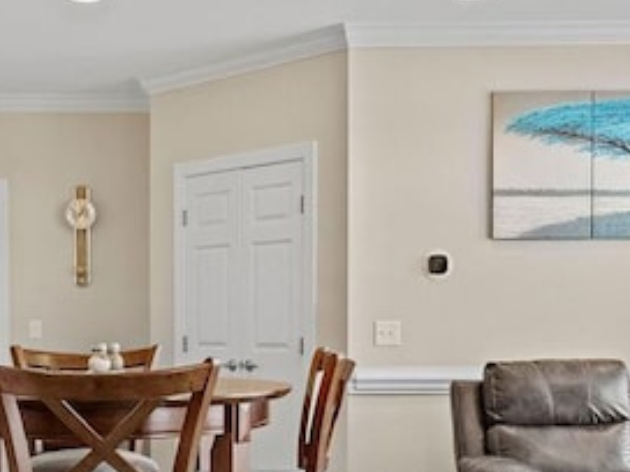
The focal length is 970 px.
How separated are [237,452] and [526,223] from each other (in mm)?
2999

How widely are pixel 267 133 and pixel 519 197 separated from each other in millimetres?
1374

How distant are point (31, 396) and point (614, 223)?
3.66m

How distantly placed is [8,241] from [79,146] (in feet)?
2.58

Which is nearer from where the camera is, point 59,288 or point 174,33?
point 174,33

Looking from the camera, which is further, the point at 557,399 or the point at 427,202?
the point at 427,202

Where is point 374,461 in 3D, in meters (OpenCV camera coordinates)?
(0.29, 1.13, 4.84)

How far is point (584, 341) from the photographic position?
16.3 feet

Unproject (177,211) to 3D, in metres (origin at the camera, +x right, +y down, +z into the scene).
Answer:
(-0.82, -0.14, 5.67)

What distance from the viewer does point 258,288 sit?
17.4 ft

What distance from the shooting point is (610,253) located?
5.00 m

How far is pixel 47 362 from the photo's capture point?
10.9 ft

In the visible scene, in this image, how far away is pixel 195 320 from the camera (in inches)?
219

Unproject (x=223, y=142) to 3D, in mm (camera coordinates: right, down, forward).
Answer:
(-527, -530, 5521)

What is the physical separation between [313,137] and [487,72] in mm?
923

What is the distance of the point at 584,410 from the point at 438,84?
5.91 ft

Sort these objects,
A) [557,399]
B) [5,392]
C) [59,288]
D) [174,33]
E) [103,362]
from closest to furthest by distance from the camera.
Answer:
[5,392] < [103,362] < [557,399] < [174,33] < [59,288]

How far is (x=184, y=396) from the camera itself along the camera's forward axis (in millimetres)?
2166

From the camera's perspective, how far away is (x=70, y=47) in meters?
5.18

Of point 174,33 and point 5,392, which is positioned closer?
point 5,392

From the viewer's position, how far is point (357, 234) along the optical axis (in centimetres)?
496

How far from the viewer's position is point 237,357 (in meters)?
5.35

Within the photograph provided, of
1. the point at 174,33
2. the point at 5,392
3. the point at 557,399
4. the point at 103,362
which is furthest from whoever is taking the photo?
the point at 174,33
